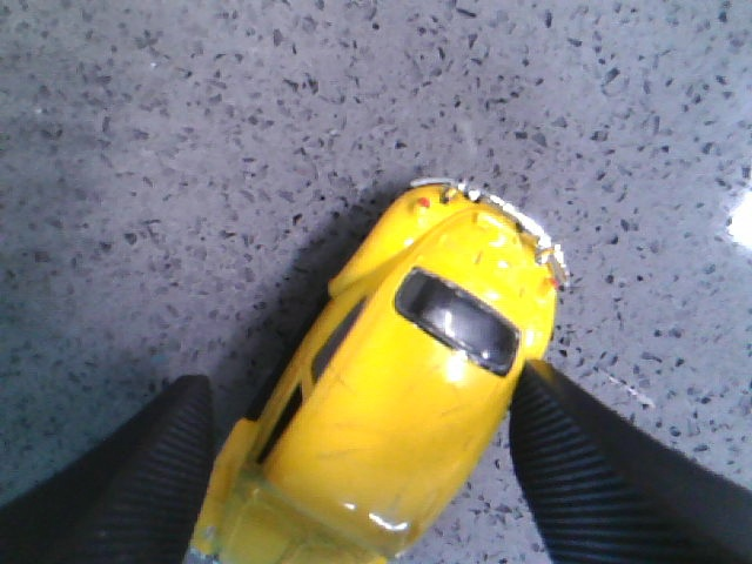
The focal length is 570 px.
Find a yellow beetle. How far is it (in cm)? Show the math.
Location: (382, 414)
Edges: (300, 343), (477, 460)
Apparent span = sqrt((477 - 300)**2 + (460 - 343)**2) = 212 px
True span ~ 4.1 cm
Distance from the camera = focal length * true span / apparent span = 570 * 4.1 / 212 = 11.0 cm
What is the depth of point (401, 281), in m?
0.109
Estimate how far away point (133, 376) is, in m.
0.155
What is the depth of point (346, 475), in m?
0.103
